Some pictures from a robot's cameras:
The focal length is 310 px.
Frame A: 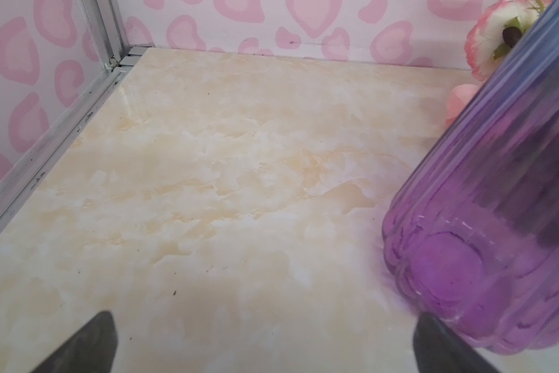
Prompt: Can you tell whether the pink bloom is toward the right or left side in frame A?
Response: right

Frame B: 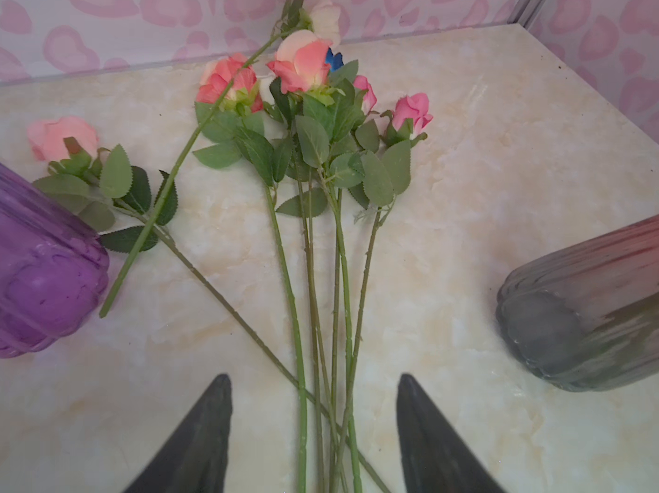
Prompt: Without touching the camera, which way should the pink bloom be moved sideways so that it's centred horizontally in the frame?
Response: right

